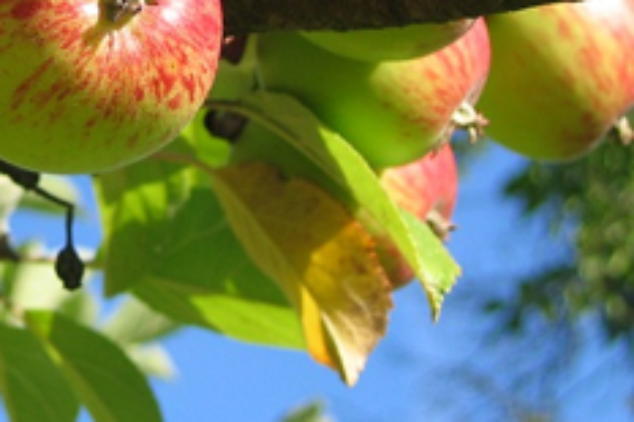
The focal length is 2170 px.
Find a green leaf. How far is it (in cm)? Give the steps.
Position in the image: (344, 183)
Edges: (246, 96), (455, 281)
Apparent size = sqrt((455 - 246)^2 + (281 - 96)^2) = 279 px
Physical size: about 7.2 cm
Distance = focal length * physical size / apparent size = 2170 * 7.2 / 279 = 56.0 cm
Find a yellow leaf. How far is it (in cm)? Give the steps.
Position in the image: (311, 260)
Edges: (243, 164), (371, 349)
Apparent size = sqrt((371 - 243)^2 + (349 - 164)^2) = 225 px
Physical size: about 6.1 cm
Distance = focal length * physical size / apparent size = 2170 * 6.1 / 225 = 58.8 cm
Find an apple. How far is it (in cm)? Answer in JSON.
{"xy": [80, 39], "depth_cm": 45.7}
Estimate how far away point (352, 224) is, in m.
0.583
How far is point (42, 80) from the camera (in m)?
0.457
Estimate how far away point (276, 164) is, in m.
0.604
